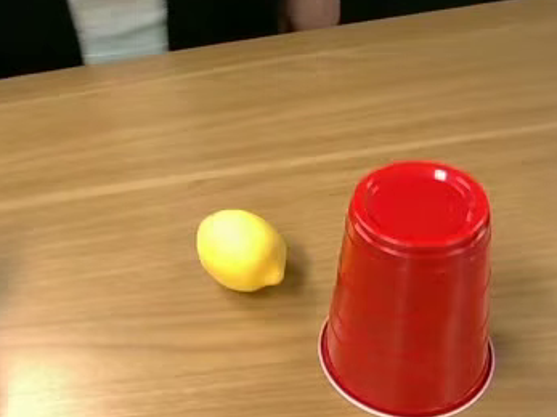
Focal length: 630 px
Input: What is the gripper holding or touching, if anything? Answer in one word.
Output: Nothing
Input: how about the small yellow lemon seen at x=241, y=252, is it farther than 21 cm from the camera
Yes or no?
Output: Yes
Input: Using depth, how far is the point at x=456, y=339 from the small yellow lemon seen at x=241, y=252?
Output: About 13.7 cm
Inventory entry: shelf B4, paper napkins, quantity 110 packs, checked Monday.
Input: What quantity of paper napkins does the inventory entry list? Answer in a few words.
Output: 110 packs
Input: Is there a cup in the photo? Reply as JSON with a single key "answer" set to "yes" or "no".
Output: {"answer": "yes"}
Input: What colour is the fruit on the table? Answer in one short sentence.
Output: The fruit is yellow.
